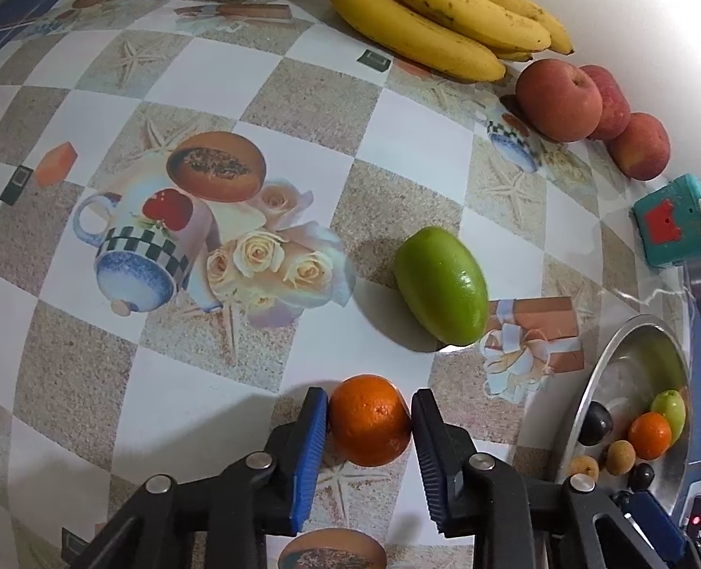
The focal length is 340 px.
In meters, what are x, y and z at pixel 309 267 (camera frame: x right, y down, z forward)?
(-0.018, -0.008, 0.151)

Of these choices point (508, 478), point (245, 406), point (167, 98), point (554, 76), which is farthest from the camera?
point (554, 76)

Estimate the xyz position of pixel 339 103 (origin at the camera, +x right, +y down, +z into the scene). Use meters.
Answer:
(-0.007, -0.105, 0.176)

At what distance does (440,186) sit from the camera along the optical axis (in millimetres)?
179

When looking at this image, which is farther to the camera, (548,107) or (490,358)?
(548,107)

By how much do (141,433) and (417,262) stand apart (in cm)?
13.8

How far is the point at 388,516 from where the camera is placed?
131 millimetres

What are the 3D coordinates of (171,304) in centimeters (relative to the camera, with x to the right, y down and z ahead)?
(-7.8, 0.7, 13.2)

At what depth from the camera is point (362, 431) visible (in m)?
0.108

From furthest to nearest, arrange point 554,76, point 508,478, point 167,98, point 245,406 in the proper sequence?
1. point 554,76
2. point 167,98
3. point 245,406
4. point 508,478

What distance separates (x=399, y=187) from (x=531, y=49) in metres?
0.168

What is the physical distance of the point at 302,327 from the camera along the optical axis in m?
0.144

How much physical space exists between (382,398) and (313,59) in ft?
0.653

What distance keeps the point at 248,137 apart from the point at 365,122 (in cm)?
6.5

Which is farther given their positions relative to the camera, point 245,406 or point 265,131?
point 265,131

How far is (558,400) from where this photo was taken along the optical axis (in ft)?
0.559

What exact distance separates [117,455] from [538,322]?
23.2 centimetres

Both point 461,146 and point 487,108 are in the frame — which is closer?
point 461,146

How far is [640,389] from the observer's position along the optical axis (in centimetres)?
19.7

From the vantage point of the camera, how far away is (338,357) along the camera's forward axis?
145mm

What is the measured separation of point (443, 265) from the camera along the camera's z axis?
5.23 inches

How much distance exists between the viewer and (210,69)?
16.2 cm

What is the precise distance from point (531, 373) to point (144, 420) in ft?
0.654
